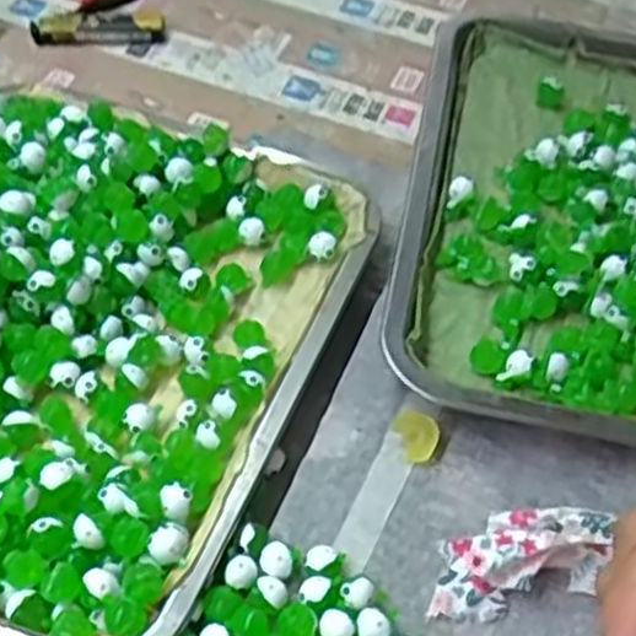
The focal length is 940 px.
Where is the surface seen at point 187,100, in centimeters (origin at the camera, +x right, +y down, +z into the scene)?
(-7.7, -12.5, 57.5)

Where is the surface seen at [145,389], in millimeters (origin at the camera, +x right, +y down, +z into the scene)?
(-80, 34, 438)

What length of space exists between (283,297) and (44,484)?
0.158m

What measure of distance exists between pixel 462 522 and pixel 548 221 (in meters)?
0.168

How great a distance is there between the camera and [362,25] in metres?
0.619

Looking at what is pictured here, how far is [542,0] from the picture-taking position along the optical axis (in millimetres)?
615

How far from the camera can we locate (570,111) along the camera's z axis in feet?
1.768

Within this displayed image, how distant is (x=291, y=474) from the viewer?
414 mm

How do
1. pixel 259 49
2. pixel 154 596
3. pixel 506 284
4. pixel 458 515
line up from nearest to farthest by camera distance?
pixel 154 596
pixel 458 515
pixel 506 284
pixel 259 49

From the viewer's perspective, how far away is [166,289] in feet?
1.527

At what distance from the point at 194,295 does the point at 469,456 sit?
15.7cm

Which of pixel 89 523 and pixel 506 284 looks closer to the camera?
pixel 89 523

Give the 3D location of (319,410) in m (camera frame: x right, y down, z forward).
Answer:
(0.001, 0.043, 0.435)

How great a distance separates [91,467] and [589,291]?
9.82 inches

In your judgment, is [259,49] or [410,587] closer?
[410,587]

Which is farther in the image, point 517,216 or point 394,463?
point 517,216

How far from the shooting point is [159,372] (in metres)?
0.445

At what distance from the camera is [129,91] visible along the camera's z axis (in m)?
0.575

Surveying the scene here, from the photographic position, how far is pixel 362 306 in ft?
1.584

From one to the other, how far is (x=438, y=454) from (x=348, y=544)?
0.203 ft

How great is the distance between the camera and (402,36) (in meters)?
0.611

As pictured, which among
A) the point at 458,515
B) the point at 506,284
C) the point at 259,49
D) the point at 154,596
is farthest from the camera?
the point at 259,49

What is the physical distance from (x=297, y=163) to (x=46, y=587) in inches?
10.24
